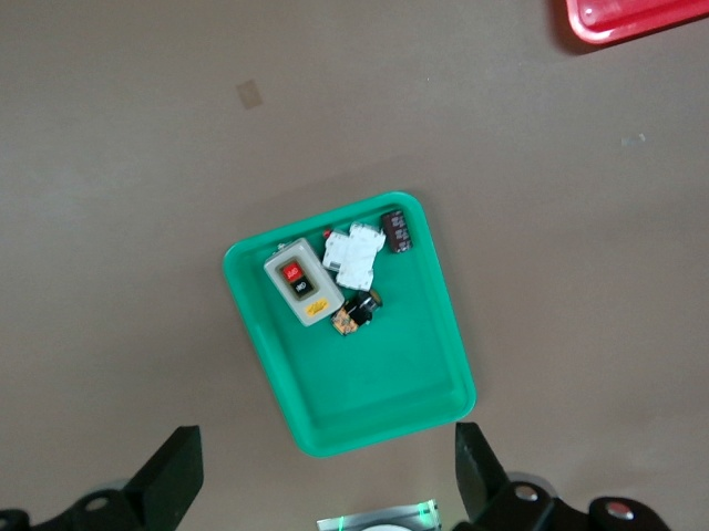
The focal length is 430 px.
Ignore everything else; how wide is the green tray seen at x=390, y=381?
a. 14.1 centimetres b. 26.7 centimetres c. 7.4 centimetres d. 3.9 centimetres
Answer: b
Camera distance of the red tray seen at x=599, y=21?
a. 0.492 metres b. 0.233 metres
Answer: a
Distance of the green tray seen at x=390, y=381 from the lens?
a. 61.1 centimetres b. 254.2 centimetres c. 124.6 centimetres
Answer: a
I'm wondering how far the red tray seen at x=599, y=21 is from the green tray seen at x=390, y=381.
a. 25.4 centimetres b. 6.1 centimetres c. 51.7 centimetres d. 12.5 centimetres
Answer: c
